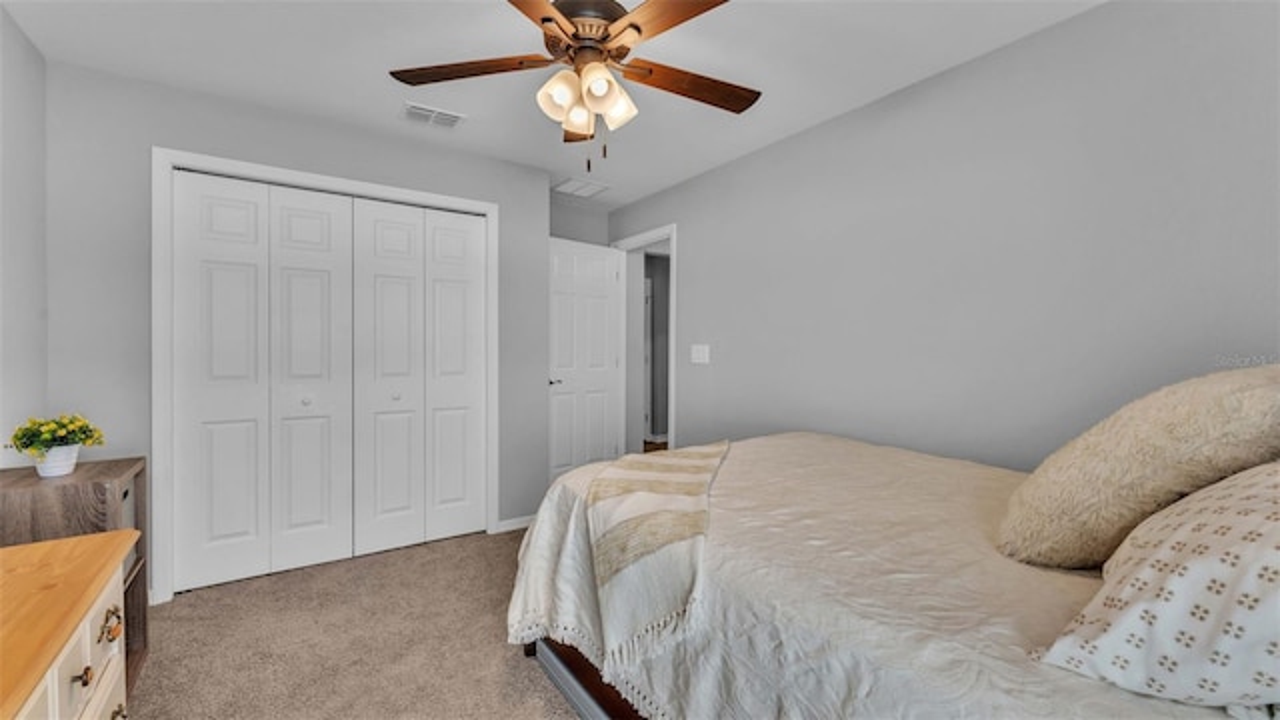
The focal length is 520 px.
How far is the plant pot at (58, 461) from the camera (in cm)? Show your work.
Endpoints: (35, 464), (78, 459)
True span ≈ 14.5 cm
Span in the image = √((78 − 35)² + (464 − 459)²) = 43 px
Distance from the camera = focal length × true span ÷ span in the image = 520 × 14.5 ÷ 43 = 175.3 cm
